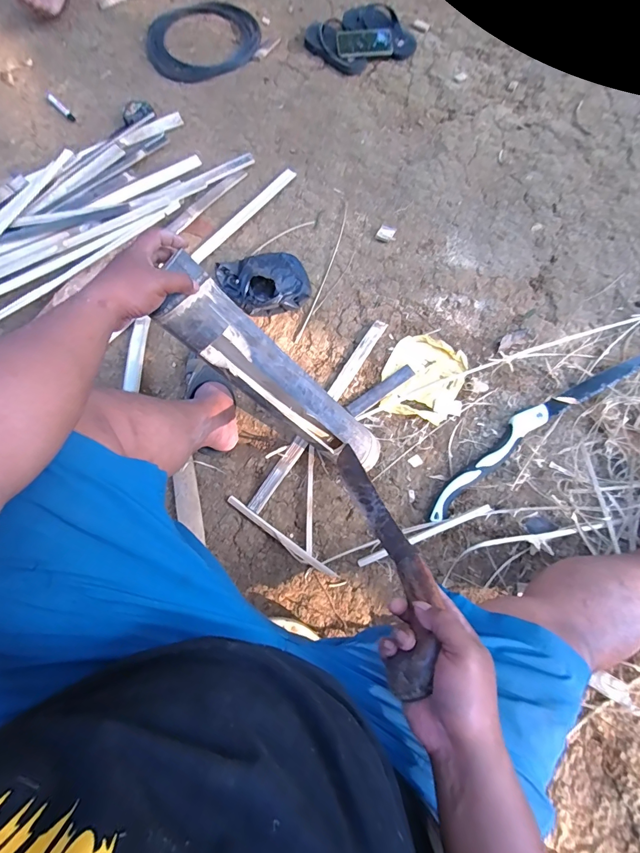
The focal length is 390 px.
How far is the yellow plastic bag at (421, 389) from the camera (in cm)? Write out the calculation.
Edge pixels: (427, 334), (427, 421)
True span across the view ≈ 18.5 cm
Span in pixels = 421 - 334 = 87 px
Depth = focal length * true span / span in pixels = 390 * 18.5 / 87 = 82.9 cm
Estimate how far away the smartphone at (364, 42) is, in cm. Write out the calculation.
Edge pixels: (335, 45), (393, 43)
True span across the view ≈ 16.8 cm
Span in pixels = sqrt((393 - 335)^2 + (45 - 43)^2) = 58 px
Depth = focal length * true span / span in pixels = 390 * 16.8 / 58 = 113.0 cm
